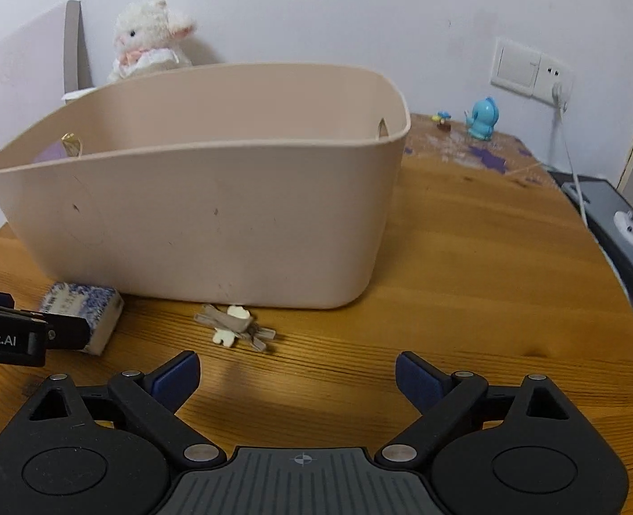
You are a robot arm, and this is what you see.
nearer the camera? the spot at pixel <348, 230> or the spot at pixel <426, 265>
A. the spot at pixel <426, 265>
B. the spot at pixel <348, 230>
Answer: B. the spot at pixel <348, 230>
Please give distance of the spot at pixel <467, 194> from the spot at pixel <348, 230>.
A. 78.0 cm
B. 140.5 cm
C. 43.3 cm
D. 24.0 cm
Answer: D. 24.0 cm
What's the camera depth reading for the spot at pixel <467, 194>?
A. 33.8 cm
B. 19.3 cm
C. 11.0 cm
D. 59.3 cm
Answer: A. 33.8 cm
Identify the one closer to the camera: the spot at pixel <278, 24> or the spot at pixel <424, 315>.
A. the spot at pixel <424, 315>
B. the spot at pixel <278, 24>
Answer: A. the spot at pixel <424, 315>
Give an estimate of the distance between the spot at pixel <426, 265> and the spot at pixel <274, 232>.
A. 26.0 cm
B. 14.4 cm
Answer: B. 14.4 cm
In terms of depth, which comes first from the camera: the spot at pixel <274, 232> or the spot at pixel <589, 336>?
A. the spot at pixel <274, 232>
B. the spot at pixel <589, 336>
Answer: A. the spot at pixel <274, 232>
